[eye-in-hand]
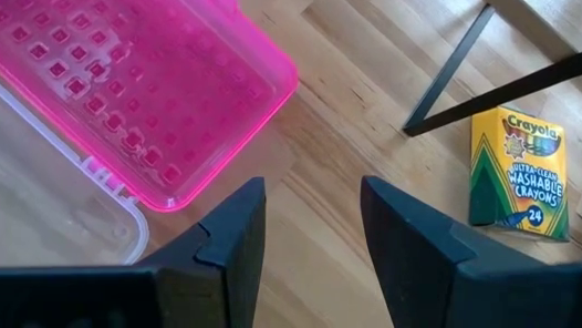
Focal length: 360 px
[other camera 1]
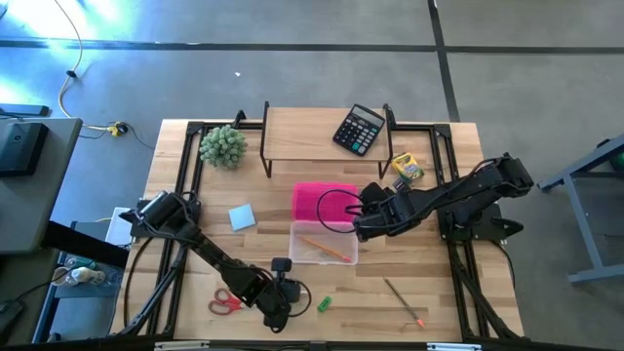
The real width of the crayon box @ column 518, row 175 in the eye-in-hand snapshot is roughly 3.1 inches.
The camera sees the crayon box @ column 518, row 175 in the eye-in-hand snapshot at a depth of 11.3 inches.
